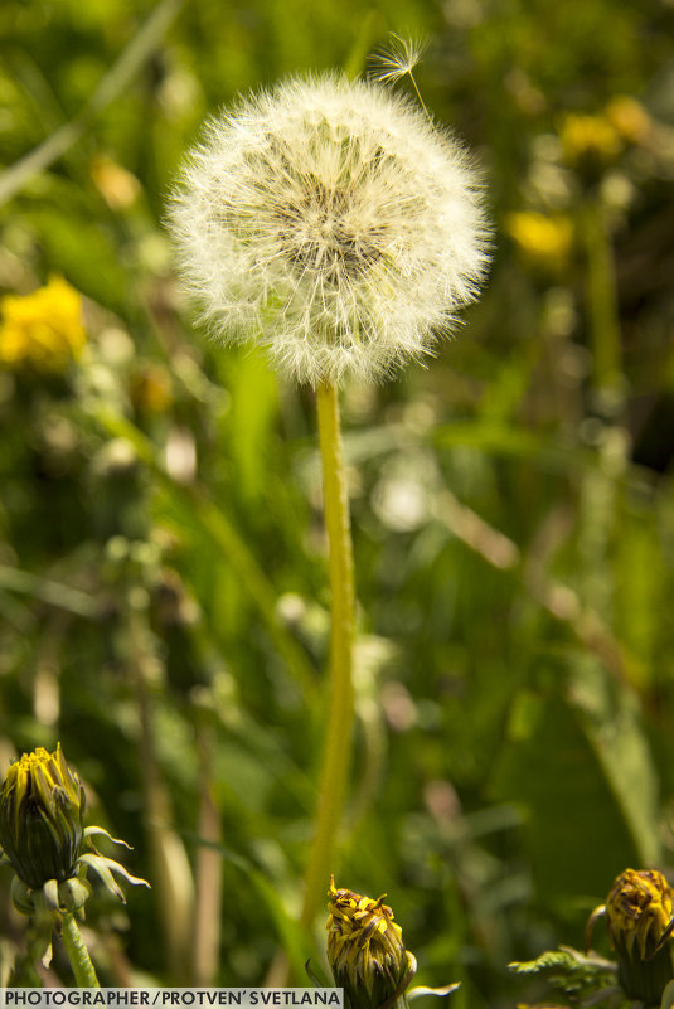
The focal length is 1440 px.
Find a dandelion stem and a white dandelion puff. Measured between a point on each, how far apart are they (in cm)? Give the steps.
Dandelion stem: at (337, 654), depth ≈ 21.8 cm
White dandelion puff: at (330, 229), depth ≈ 21.9 cm
Difference in the image plane ≈ 6.5 cm
Depth difference = 21.9 − 21.8 = 0.1 cm
Total distance = √(difference in the image plane² + depth difference²) = √(6.5² + 0.1²) = 6.5 cm
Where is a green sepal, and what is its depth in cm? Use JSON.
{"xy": [107, 872], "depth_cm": 19.5}
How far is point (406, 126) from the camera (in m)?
0.232
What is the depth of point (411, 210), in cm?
22.4
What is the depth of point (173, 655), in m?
0.299
